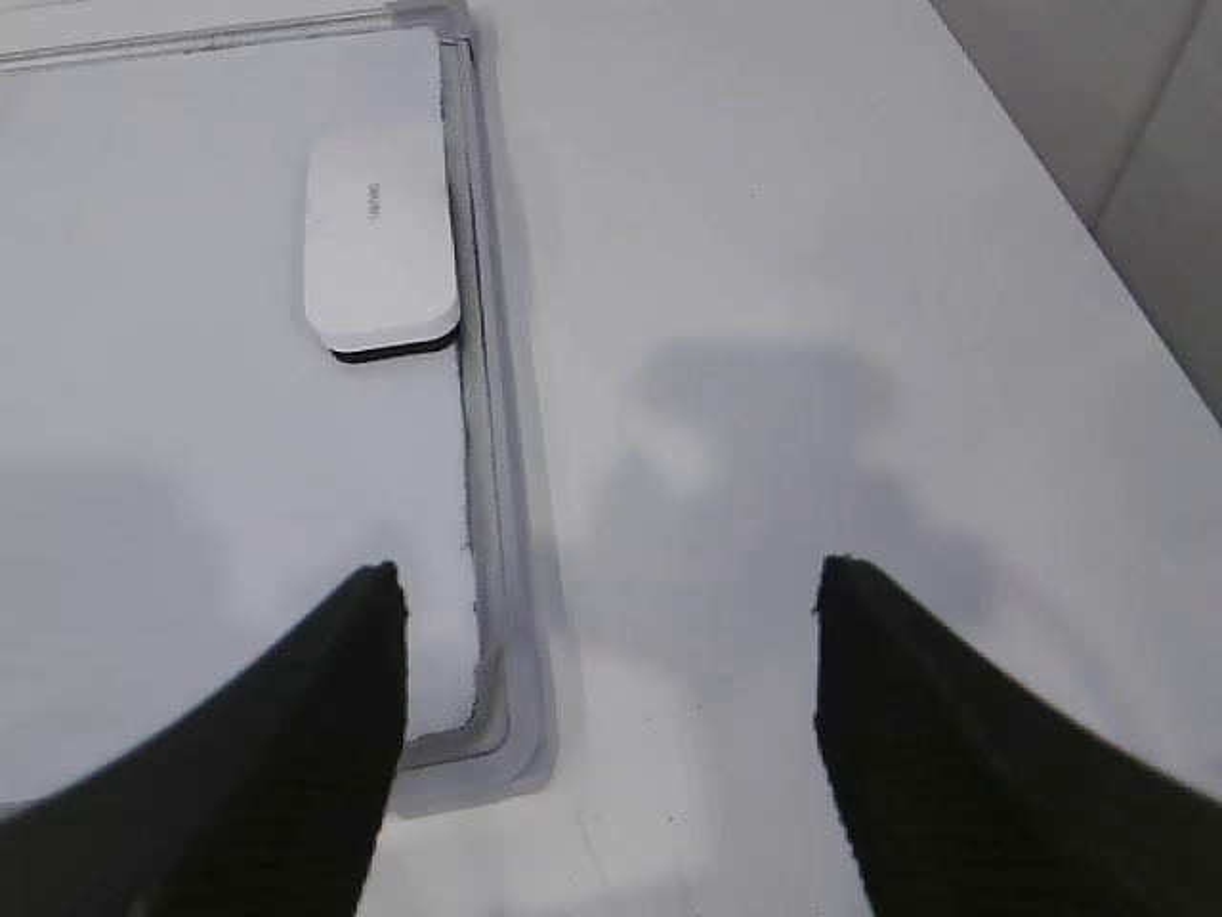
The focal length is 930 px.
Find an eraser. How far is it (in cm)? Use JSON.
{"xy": [379, 239], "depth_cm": 39.1}
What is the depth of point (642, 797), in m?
0.287
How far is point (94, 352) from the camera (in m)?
0.401
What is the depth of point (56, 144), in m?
0.492
